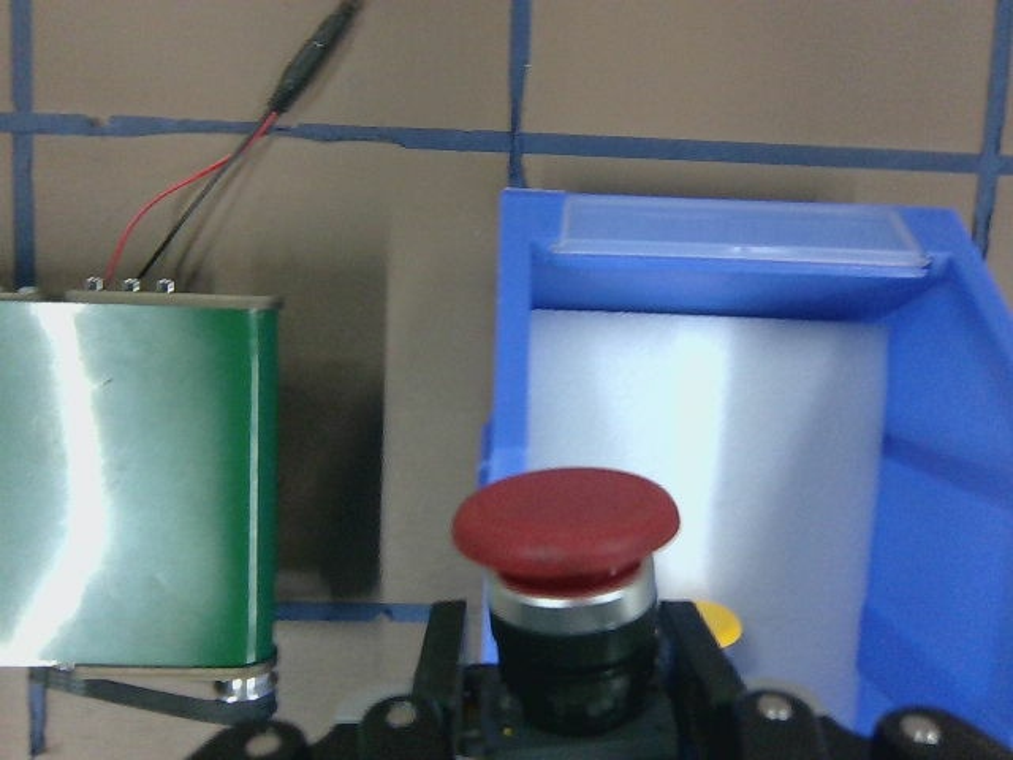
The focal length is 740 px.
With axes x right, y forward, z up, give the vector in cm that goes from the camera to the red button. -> 1.1, 12.7, -2.6
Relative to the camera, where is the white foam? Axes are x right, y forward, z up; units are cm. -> 11.4, 34.7, -1.7
